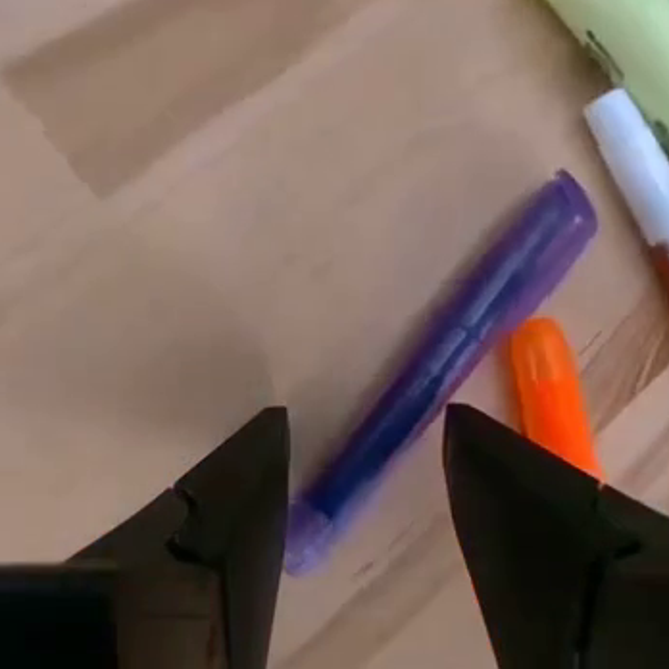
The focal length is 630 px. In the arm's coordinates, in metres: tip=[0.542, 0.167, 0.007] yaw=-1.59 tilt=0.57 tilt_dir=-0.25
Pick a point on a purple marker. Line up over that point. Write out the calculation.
Purple marker: pixel (458, 352)
Spot straight below the gripper: (359, 432)
Offset right in the picture: about 0.018 m
Offset up in the picture: about 0.014 m
Picture right, in the arm's axes = (cos(yaw), sin(yaw)) = (cos(-1.59), sin(-1.59)) = (-0.019, -1.000)
Picture up, in the arm's axes = (-sin(yaw), cos(yaw)) = (1.000, -0.019)
Move = offset right * picture right + offset up * picture up = 0.018 * (-0.019, -1.000) + 0.014 * (1.000, -0.019) = (0.014, -0.018) m
Goal = tip + move = (0.542, 0.167) + (0.014, -0.018) = (0.556, 0.149) m
Length of the move = sqrt(0.014^2 + (-0.018)^2) = 0.023 m
Already lined up (within 0.02 m)? 0.023 >= 0.02, so no
